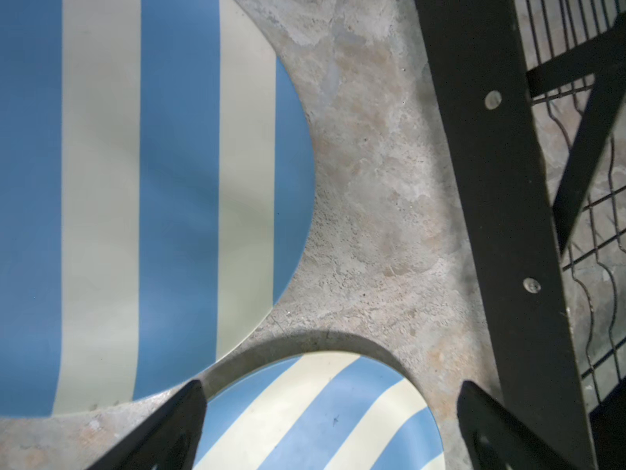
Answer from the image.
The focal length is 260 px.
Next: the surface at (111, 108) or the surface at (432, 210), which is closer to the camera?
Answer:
The surface at (111, 108)
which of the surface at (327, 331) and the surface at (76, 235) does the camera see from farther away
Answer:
The surface at (327, 331)
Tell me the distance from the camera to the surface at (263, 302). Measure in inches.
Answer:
5.7 in
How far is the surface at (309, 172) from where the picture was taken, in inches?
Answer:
5.9 in
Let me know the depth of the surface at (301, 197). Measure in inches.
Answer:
5.9 in
